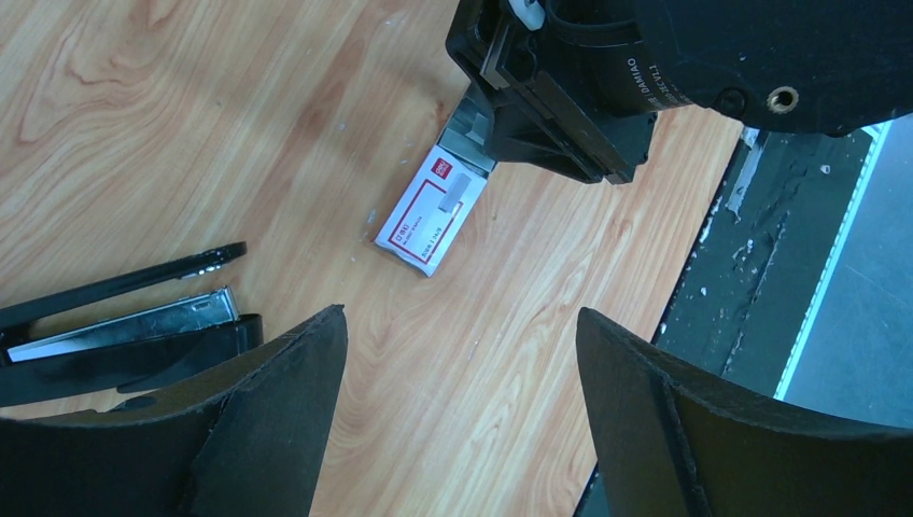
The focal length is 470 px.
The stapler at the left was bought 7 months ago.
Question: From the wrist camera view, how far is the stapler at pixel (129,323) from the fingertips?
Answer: About 172mm straight-line.

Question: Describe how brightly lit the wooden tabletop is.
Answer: Brightly lit

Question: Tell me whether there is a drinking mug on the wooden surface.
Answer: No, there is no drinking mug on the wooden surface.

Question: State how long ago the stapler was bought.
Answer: The stapler was bought 7 months ago.

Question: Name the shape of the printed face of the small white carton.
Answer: Rectangular

